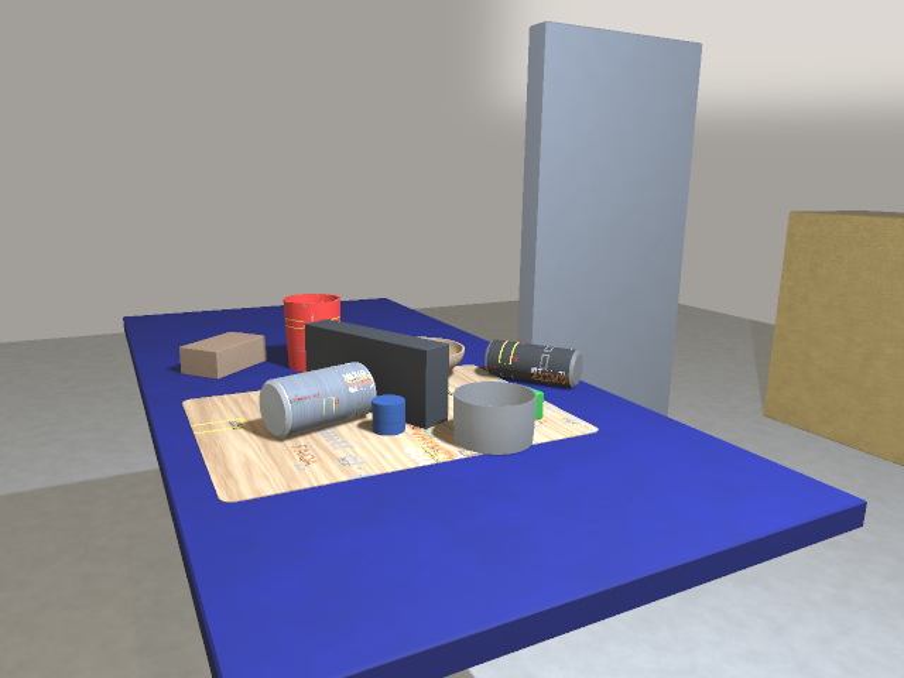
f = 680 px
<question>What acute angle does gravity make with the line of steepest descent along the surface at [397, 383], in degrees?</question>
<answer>0 deg</answer>
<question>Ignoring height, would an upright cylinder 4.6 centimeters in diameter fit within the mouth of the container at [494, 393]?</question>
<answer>yes</answer>
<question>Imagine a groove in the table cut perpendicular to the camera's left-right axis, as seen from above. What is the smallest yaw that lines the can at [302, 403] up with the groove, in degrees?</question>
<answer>46 deg</answer>
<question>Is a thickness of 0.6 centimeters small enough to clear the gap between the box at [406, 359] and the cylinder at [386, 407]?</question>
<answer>yes</answer>
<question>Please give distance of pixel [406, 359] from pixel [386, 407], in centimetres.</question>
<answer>6.3 centimeters</answer>
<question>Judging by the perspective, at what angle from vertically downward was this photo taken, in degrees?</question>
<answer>77 deg</answer>
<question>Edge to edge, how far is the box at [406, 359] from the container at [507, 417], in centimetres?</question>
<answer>3.1 centimeters</answer>
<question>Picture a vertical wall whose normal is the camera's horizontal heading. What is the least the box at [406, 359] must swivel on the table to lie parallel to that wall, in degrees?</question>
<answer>38 deg</answer>
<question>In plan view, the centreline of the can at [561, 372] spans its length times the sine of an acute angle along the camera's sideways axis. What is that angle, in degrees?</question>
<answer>63 deg</answer>
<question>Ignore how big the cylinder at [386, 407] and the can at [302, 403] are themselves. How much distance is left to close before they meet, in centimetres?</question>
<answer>1.4 centimeters</answer>
